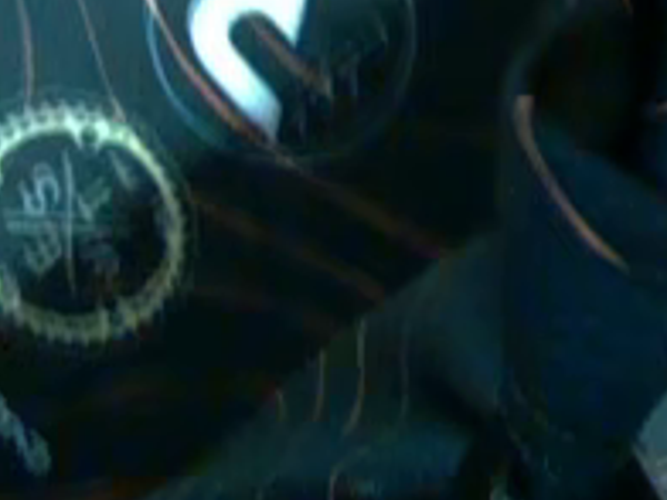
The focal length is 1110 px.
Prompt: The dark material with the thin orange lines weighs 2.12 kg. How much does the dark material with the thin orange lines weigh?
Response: 2.12 kg

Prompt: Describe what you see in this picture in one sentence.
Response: A dim, blurry close-up shows dark, creased material with thin reddish-orange lines, a pale ring-shaped emblem with markings inside it, and part of a bright white curved shape within a faint circle.

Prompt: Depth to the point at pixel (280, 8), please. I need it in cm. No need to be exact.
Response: It's about 18 cm away.

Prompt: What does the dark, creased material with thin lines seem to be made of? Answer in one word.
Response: Fabric

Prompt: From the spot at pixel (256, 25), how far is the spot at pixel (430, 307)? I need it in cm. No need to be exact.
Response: Roughly 5 cm in a straight line.

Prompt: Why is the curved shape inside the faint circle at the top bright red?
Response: It isn't red; the curved shape at the top is white.

